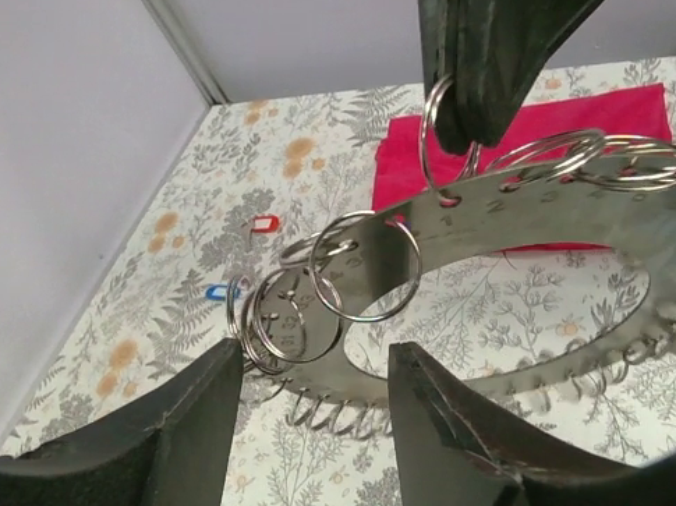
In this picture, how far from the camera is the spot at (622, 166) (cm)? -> about 12.3 cm
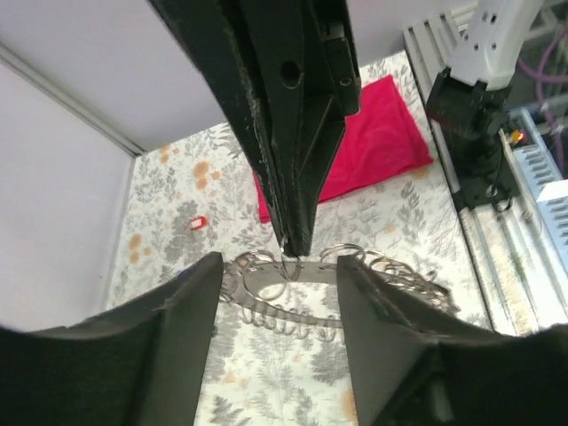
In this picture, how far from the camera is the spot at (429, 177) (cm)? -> about 53.6 cm
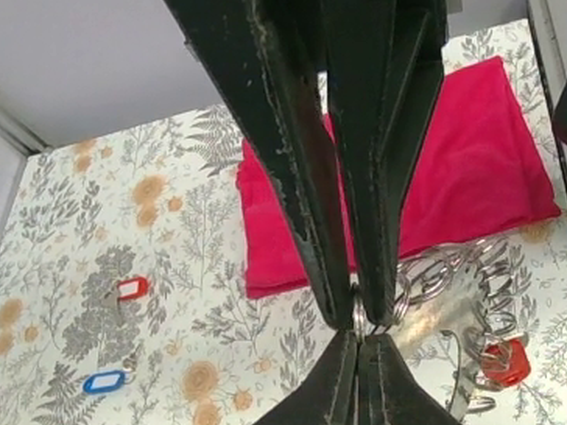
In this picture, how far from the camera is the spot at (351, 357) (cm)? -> about 11.9 cm
